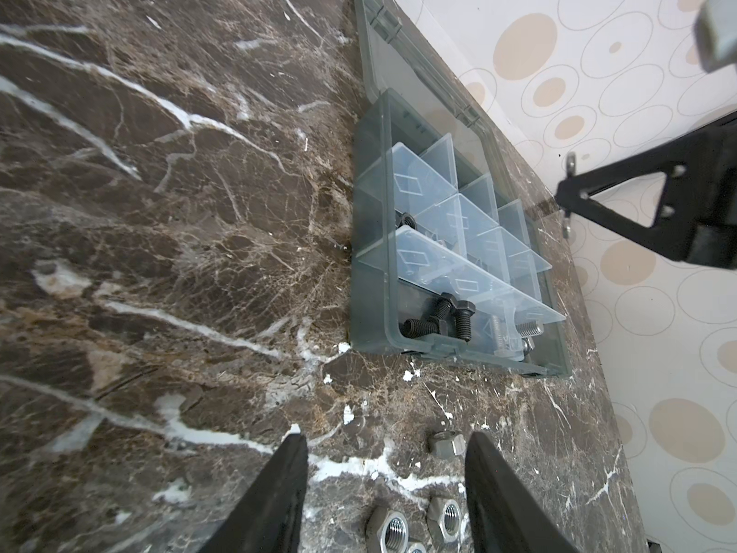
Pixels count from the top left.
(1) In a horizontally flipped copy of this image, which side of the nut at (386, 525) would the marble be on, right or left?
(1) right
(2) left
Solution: (1)
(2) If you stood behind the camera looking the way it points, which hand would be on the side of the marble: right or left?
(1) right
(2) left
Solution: (2)
